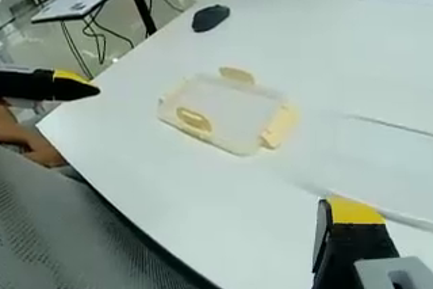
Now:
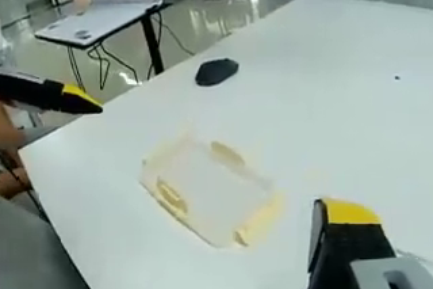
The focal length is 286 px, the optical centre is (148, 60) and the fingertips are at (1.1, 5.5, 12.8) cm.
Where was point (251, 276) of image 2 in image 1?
[280, 173]
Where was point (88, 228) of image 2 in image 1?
[119, 169]
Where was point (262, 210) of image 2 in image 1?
[281, 114]
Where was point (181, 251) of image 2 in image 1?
[213, 166]
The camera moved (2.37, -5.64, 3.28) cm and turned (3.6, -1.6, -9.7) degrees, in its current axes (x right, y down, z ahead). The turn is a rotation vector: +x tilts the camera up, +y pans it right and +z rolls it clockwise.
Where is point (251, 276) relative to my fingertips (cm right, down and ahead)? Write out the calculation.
Same point in image 1: (280, 173)
Lens distortion: too large to triangulate
Depth by eye: about 20.5 cm
Right of the camera: about 9.9 cm
Down from the camera: about 20.8 cm
From the fingertips = (right, down, depth) - fingertips = (9.9, 20.8, 20.5) - (1.1, 5.5, 12.8) = (8.8, 15.3, 7.7) cm
Between the fingers? no
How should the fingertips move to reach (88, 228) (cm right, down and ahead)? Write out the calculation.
Same point in image 1: (119, 169)
Lens distortion: too large to triangulate
Depth by eye: about 31.1 cm
Right of the camera: about -7.6 cm
Down from the camera: about 21.2 cm
From the fingertips = (right, down, depth) - fingertips = (-7.6, 21.2, 31.1) - (1.1, 5.5, 12.8) = (-8.7, 15.7, 18.3) cm
Between the fingers? no
